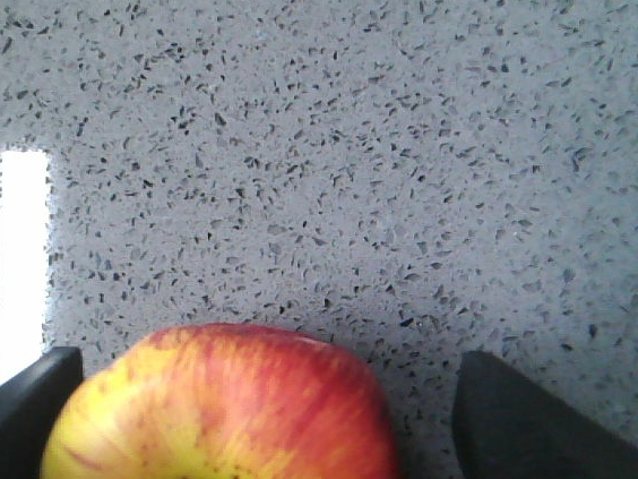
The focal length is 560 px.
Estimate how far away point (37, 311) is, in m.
0.16
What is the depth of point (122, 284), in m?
0.16
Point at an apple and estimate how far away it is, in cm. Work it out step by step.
Pixel: (224, 432)
Edges: (52, 432), (393, 432)
Apparent size = 393 - 52 = 341 px
Physical size ≈ 5.5 cm
Depth = focal length · physical size / apparent size = 560 · 5.5 / 341 = 9.0 cm
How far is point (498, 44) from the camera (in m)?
0.15
